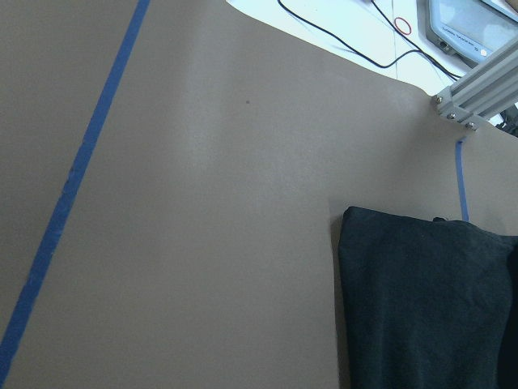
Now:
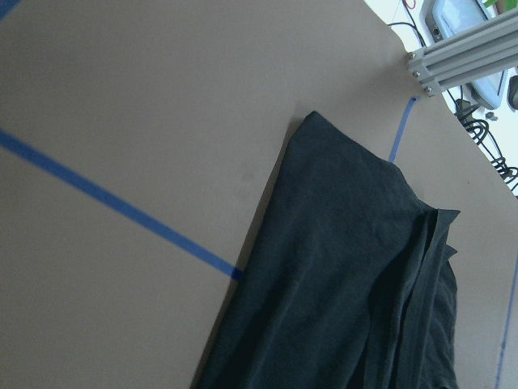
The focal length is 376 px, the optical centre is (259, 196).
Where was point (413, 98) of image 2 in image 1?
[459, 141]
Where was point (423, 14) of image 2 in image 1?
[423, 33]
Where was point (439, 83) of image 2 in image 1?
[479, 115]
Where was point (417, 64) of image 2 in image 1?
[448, 107]
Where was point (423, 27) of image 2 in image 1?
[428, 45]
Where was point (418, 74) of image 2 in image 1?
[453, 116]
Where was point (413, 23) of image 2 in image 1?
[416, 48]
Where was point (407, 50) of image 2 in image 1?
[430, 94]
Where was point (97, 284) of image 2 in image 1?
out of view
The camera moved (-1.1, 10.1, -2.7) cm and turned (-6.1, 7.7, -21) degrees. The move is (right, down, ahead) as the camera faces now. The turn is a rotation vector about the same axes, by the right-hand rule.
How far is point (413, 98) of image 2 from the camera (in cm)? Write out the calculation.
Same point in image 1: (459, 141)
Lens distortion: small
Corrected for the turn = (459, 141) rotated by (6.1, -7.7, 21) degrees = (414, 168)
Disparity in y = 168 - 98 = 70 px
Pixels from centre = 168 - 196 = -28 px
Depth = (focal length * move down - pixels from centre * move ahead) / disparity = (376 * 10.1 - (-28) * (-2.7)) / 70 = (3797.6 - 75.6) / 70 = 3722 / 70 = 53.2 cm
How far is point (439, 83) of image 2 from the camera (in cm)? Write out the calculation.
Same point in image 1: (479, 115)
Lens distortion: small
Corrected for the turn = (479, 115) rotated by (6.1, -7.7, 21) degrees = (440, 152)
Disparity in y = 152 - 83 = 69 px
Pixels from centre = 152 - 196 = -44 px
Depth = (focal length * move down - pixels from centre * move ahead) / disparity = (376 * 10.1 - (-44) * (-2.7)) / 69 = (3797.6 - 118.8) / 69 = 3678.8 / 69 = 53.3 cm
